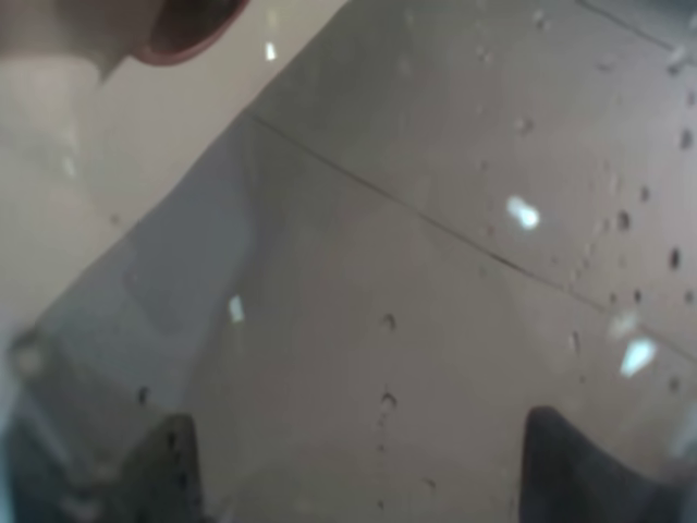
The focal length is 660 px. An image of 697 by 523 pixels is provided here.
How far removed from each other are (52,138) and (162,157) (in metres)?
0.09

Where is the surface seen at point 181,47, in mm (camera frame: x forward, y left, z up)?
(168, 43, 54)

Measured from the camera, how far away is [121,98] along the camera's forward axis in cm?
29.1

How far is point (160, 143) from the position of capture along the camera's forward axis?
34.2cm

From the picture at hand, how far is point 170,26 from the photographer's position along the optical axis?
17.1 centimetres

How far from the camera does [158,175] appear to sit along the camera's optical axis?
355 millimetres

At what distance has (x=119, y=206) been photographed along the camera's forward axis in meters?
0.34

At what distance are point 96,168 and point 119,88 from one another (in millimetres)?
38

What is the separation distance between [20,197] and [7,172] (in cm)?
1.6

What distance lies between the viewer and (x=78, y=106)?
0.27 m

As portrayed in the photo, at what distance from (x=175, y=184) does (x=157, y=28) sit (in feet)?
0.70

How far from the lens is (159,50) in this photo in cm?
16.6

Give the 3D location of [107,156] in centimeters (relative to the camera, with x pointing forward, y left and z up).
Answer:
(30.4, 11.1, 4.9)

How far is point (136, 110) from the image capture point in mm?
307

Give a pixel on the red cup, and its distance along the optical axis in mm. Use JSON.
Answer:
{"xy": [192, 28], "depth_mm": 172}
